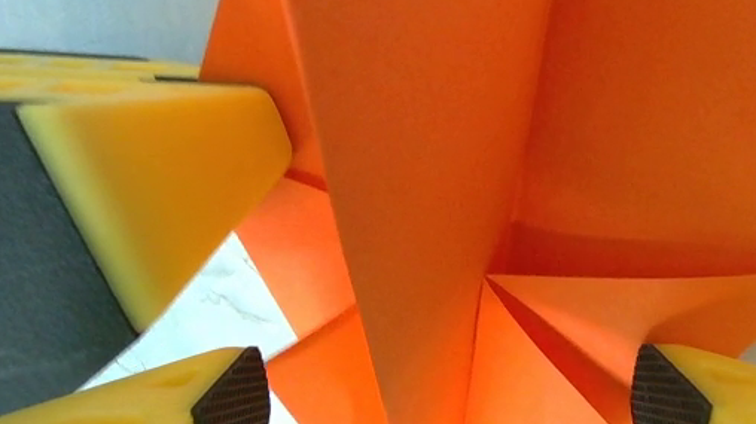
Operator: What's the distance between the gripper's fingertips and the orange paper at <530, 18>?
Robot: roughly 57 mm
